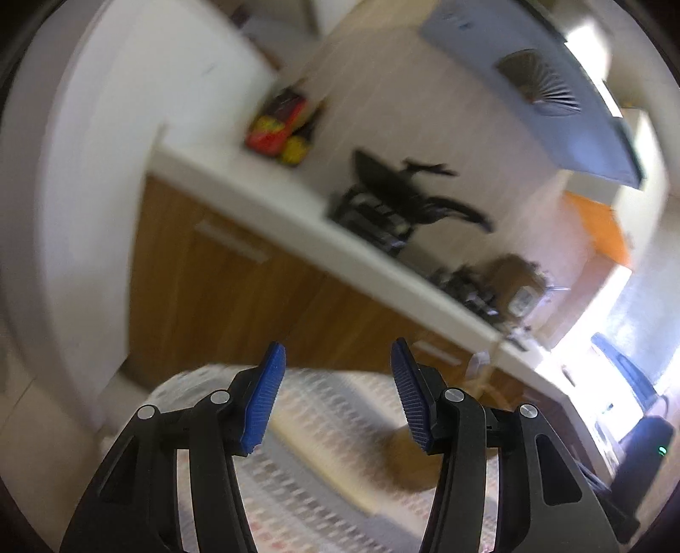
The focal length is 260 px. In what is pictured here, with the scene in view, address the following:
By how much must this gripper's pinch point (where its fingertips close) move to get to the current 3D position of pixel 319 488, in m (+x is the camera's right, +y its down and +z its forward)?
(-0.019, 0.159, 0.060)

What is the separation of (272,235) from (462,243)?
35.06 inches

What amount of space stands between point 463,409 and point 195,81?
563 mm

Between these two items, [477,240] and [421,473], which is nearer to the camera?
[421,473]

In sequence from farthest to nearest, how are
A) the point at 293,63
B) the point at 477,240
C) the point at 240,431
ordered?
the point at 477,240 → the point at 293,63 → the point at 240,431

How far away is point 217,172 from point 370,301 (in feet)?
1.178

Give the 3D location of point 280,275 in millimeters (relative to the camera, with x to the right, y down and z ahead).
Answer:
(-105, -13, 461)

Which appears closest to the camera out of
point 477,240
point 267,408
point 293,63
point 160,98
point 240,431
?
point 240,431

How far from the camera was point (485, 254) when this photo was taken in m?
1.052

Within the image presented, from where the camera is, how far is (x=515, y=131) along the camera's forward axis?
0.795 m

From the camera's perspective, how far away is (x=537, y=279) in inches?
32.26

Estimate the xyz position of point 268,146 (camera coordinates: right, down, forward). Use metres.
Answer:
(-0.219, -0.418, 0.714)

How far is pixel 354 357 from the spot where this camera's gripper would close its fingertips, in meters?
0.442

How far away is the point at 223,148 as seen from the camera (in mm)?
566

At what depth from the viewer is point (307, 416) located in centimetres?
25.6

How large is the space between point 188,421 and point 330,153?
973 millimetres

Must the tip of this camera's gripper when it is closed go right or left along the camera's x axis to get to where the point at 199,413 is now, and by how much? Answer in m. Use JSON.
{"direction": "left", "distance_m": 0.042}

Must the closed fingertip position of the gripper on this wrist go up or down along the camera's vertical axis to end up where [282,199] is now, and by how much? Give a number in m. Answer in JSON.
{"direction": "up", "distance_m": 0.183}

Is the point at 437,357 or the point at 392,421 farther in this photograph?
the point at 437,357

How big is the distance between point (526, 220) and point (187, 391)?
1.333m

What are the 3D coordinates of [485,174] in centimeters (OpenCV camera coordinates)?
(60.7, -44.4, 89.6)

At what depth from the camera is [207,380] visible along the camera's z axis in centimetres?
24.0

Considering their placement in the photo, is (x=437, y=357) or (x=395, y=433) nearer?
(x=395, y=433)

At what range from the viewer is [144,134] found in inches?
11.44

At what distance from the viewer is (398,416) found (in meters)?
0.324

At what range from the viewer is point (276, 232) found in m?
0.416

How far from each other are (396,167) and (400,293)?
2.101 feet
